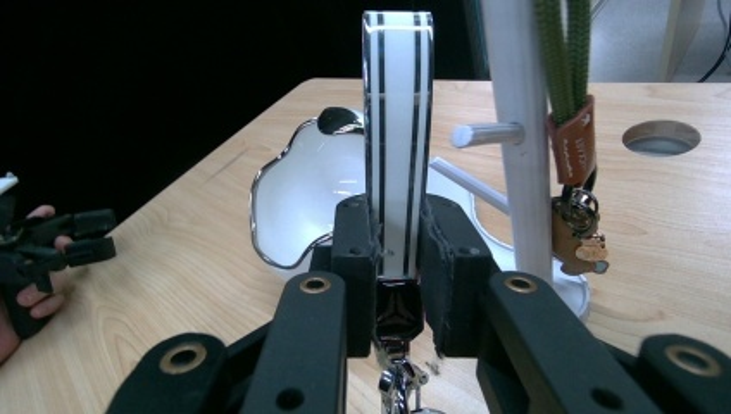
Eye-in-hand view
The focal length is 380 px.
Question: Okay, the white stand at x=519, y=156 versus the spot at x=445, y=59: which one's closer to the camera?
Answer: The closer one is the white stand at x=519, y=156.

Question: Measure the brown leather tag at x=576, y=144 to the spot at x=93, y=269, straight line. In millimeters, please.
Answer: roughly 532 mm

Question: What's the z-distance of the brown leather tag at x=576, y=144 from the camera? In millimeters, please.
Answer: 147 mm from the camera.

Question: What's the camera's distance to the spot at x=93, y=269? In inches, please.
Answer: Roughly 18.1 in.

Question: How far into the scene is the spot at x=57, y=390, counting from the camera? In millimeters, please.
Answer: I'd say 328 mm.

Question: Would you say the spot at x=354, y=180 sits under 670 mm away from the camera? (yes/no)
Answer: yes

